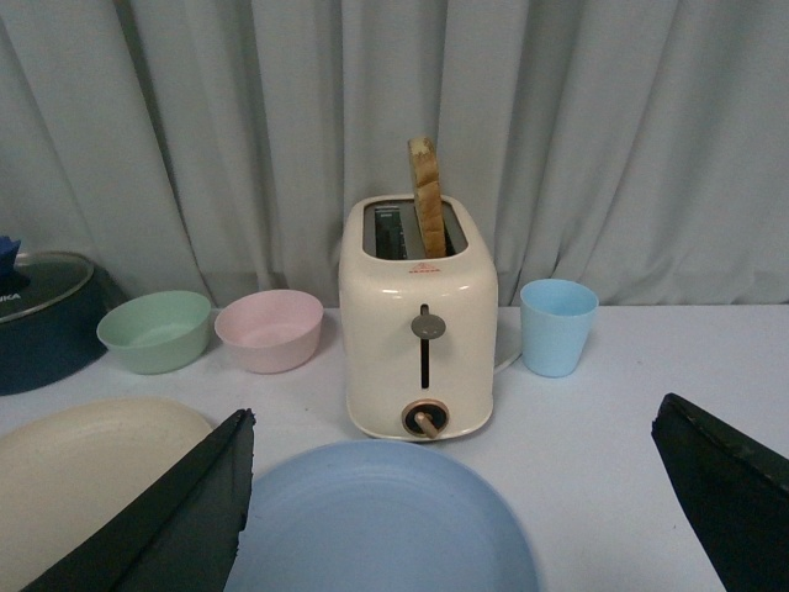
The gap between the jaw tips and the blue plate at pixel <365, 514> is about 303 millimetres.
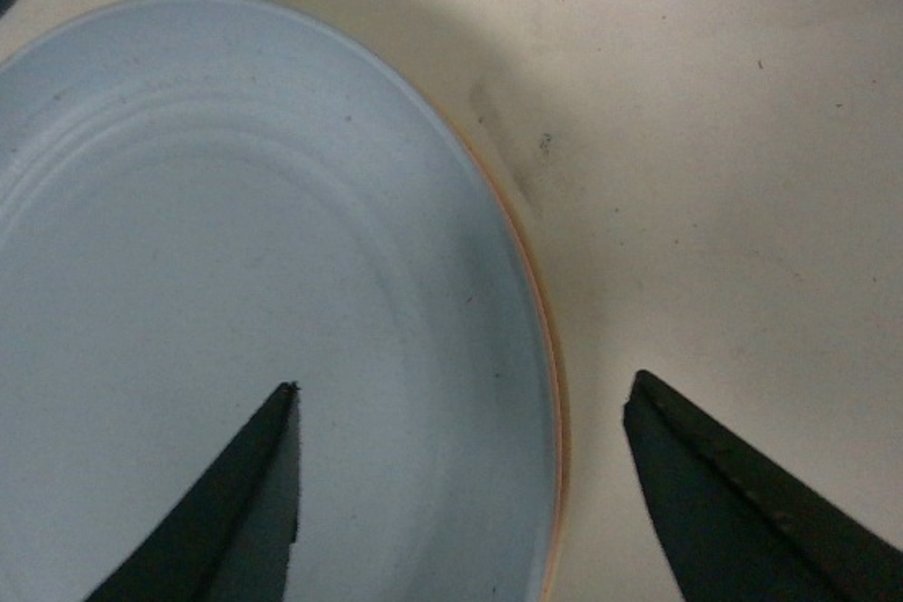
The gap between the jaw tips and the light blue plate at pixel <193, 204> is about 132 millimetres.
